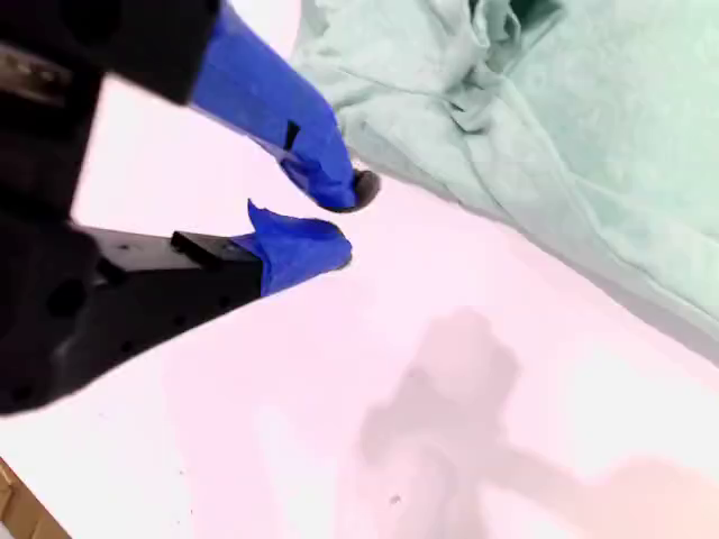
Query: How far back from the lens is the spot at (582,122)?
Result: Somewhere near 14.4 centimetres.
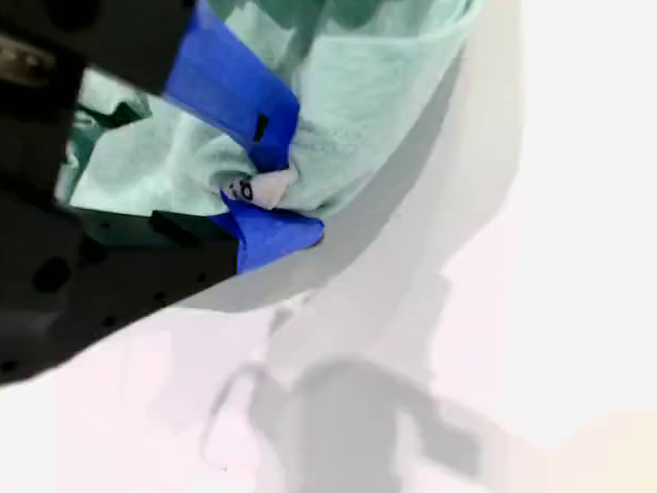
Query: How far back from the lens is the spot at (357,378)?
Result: Somewhere near 14.7 centimetres.
